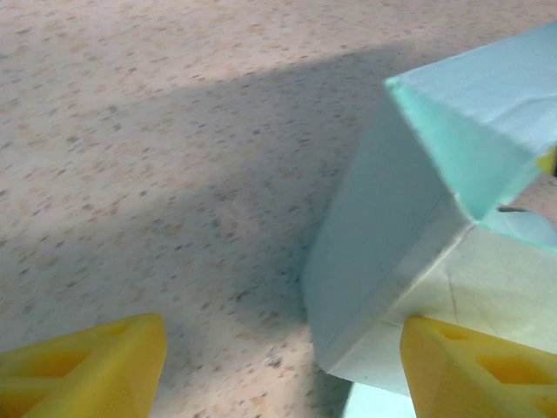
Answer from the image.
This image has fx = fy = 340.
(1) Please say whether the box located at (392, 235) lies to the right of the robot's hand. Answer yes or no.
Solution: Yes
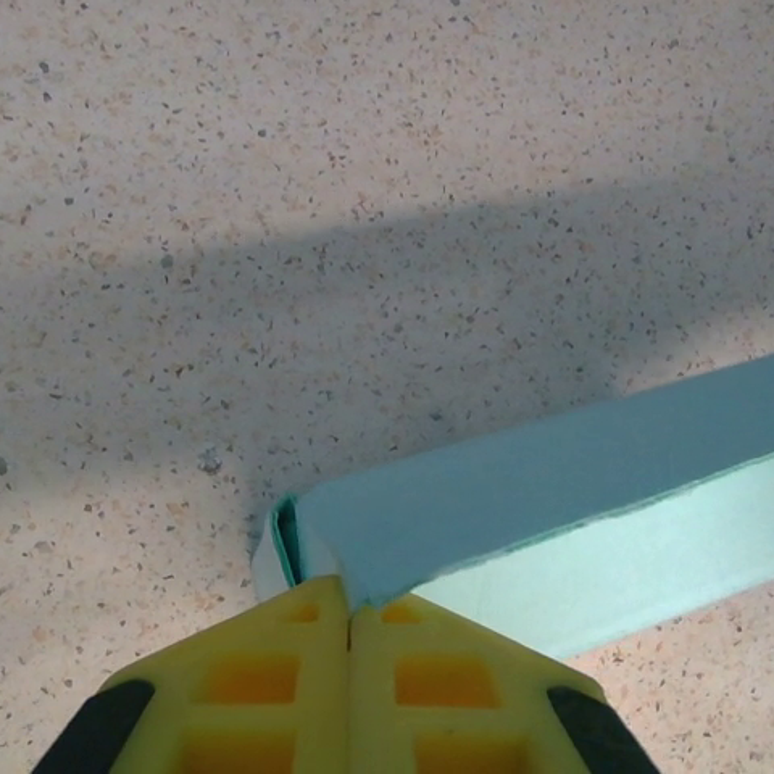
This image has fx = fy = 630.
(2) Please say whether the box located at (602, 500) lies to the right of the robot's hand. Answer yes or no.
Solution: Yes
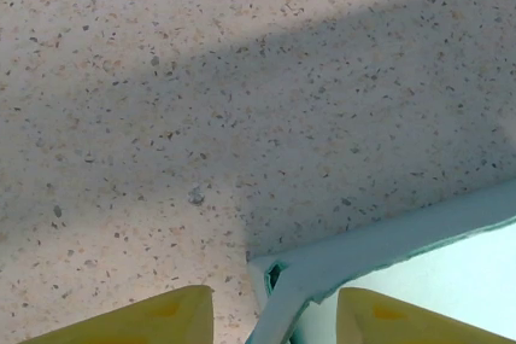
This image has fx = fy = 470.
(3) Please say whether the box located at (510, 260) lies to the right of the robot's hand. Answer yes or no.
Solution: Yes
